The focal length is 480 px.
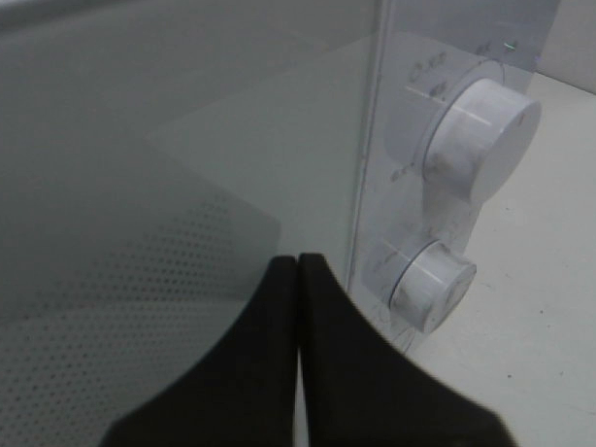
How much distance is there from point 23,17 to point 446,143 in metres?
0.120

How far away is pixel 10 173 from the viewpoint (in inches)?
2.64

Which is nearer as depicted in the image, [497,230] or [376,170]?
[376,170]

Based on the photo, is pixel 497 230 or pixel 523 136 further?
pixel 497 230

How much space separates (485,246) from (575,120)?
0.789ft

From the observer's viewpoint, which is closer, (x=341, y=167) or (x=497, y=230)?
(x=341, y=167)

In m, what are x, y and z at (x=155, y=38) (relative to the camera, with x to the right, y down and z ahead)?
(-0.022, -0.028, 0.072)

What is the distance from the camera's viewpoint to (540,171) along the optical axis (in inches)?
17.68

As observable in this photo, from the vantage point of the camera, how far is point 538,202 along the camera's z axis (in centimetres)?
41.7

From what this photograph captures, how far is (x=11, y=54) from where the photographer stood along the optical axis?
61 mm

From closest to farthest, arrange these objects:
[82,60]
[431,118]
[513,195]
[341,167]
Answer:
[82,60]
[341,167]
[431,118]
[513,195]

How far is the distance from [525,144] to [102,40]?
0.140 meters

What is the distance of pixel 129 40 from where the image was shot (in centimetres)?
6.9

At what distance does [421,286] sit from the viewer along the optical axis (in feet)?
0.625

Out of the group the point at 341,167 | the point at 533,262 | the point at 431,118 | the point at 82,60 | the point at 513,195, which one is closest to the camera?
the point at 82,60

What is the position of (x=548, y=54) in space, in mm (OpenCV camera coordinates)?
(301, -202, 573)

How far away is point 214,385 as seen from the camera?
6.8 cm

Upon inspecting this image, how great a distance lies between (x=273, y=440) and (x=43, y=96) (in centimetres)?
5.3

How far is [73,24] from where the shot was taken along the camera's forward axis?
0.063 meters

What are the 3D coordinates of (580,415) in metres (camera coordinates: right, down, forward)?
(0.163, 0.110, 0.283)

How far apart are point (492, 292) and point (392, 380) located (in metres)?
0.305

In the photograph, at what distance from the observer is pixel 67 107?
0.068 metres

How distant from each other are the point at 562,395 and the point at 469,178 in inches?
8.38
